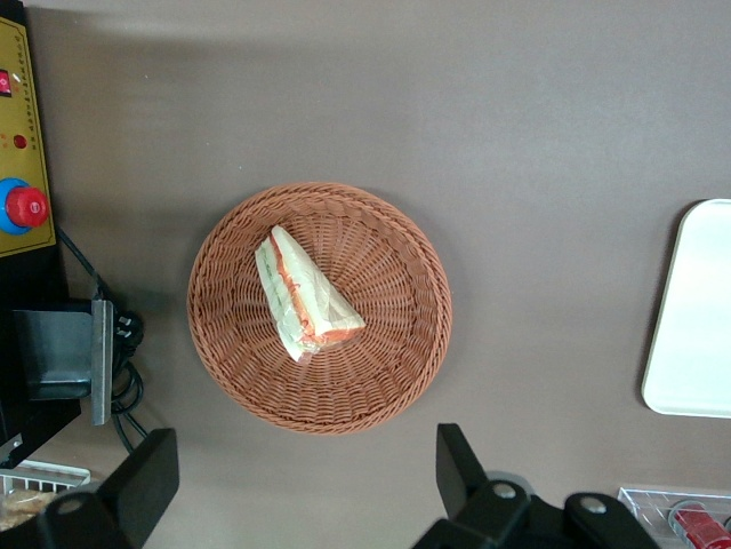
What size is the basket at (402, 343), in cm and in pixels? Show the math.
True span ≈ 29.0 cm
Edge pixels: (187, 308), (451, 308)
Span in pixels = 451 - 187 = 264 px
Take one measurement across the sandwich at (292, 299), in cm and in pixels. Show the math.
True span ≈ 7.1 cm
Edge pixels: (271, 317), (323, 273)
Span in pixels = √((323 - 271)² + (317 - 273)²) = 68 px
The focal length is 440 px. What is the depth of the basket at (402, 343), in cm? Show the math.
Depth = focal length × true span / span in pixels = 440 × 29.0 / 264 = 48.3 cm
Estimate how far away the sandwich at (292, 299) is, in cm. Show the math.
Depth = focal length × true span / span in pixels = 440 × 7.1 / 68 = 45.9 cm
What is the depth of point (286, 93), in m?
0.48
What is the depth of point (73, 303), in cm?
50.8
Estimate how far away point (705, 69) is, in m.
0.46
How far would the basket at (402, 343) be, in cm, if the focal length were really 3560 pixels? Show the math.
Depth = focal length × true span / span in pixels = 3560 × 29.0 / 264 = 391.1 cm
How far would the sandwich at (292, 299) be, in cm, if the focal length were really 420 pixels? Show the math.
Depth = focal length × true span / span in pixels = 420 × 7.1 / 68 = 43.9 cm
